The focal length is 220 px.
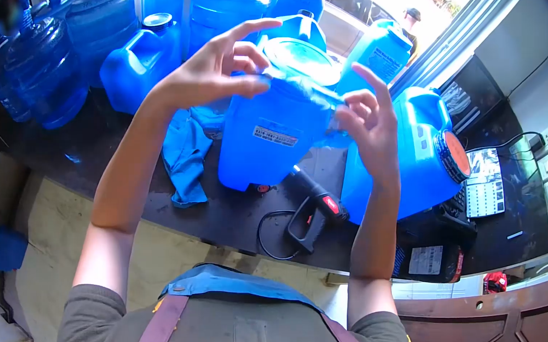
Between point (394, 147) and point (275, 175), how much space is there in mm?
338

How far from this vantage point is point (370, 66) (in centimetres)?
75.4

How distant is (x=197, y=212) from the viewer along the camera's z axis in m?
0.564

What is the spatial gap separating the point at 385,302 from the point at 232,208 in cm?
45.7

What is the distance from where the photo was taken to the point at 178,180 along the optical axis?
0.572 meters

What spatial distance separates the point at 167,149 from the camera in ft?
1.962

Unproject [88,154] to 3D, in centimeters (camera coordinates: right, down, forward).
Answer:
(-86.0, -10.0, 76.6)

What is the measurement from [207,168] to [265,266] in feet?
3.289

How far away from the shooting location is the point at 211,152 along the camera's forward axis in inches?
25.39

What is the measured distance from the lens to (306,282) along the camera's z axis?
1405 mm

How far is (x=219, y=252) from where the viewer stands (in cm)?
132.8

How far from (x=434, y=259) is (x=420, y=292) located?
3.564 ft

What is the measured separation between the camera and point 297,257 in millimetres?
587

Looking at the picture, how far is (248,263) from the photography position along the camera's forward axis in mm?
1345

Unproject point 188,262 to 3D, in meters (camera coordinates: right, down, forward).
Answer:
(-0.553, 0.591, 1.277)

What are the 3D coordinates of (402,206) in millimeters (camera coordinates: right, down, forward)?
(350, 90, 523)
